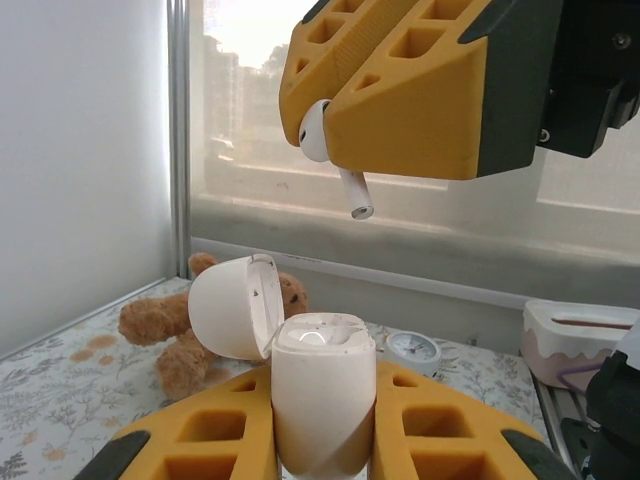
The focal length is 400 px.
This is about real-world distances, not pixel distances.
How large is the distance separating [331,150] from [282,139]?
2.464ft

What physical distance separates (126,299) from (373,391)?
0.79m

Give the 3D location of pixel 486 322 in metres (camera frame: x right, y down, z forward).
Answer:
(0.338, 0.163, 0.775)

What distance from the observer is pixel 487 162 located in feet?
0.34

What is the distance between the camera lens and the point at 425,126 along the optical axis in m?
0.09

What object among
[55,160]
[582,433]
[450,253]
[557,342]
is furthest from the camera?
[450,253]

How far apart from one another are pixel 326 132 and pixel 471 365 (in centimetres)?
61.6

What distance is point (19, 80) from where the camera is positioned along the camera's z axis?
0.56 meters

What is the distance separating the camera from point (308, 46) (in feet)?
0.37

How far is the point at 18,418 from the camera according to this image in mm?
444

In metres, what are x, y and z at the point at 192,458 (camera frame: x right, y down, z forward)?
(-0.018, 0.032, 0.057)

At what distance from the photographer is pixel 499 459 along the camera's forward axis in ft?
0.18

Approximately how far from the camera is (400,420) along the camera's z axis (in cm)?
6.5

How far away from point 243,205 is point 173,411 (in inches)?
33.21

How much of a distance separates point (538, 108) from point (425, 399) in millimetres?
86

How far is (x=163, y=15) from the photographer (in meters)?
0.77

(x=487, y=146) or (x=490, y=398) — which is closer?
(x=487, y=146)

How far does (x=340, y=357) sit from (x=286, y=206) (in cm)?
80.3

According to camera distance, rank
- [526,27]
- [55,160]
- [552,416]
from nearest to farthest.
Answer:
[526,27] < [552,416] < [55,160]

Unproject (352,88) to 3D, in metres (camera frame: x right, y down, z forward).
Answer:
(0.009, -0.036, 0.093)

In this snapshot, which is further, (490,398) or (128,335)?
(490,398)

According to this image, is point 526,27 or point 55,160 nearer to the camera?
point 526,27

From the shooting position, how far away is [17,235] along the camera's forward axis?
1.944 ft
